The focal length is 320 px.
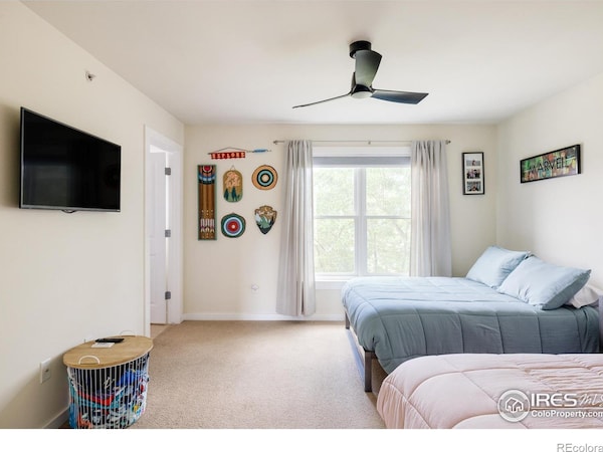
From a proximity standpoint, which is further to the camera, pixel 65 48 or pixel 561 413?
pixel 65 48

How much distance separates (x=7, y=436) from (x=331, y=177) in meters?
3.86

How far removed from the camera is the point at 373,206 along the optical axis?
4198mm

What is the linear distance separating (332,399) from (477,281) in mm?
2081

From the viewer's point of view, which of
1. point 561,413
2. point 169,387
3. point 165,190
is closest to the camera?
point 561,413

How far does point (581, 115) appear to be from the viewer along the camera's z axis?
284 centimetres

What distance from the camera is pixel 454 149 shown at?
4087 millimetres

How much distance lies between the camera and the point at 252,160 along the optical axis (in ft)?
13.4

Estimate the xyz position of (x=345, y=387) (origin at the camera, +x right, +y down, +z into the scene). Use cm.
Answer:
(34, 124, 247)

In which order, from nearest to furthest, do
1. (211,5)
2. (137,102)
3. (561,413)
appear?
(561,413), (211,5), (137,102)

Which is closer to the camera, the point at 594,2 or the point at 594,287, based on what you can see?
the point at 594,2

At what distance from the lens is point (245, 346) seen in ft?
10.8

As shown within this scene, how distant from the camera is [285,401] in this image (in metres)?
2.28

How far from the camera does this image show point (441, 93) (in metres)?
3.09

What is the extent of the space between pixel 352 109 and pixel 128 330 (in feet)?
10.2

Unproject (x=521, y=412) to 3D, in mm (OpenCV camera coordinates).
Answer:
(755, 641, 1107)

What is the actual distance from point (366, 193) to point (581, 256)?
2225 mm

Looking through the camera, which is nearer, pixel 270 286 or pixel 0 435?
pixel 0 435

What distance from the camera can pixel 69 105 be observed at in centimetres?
212

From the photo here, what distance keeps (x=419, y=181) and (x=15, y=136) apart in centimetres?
377

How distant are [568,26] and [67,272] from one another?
356 cm

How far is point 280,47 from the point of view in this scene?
2228mm

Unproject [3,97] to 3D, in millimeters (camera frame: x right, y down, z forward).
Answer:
(-1553, -668, 1660)
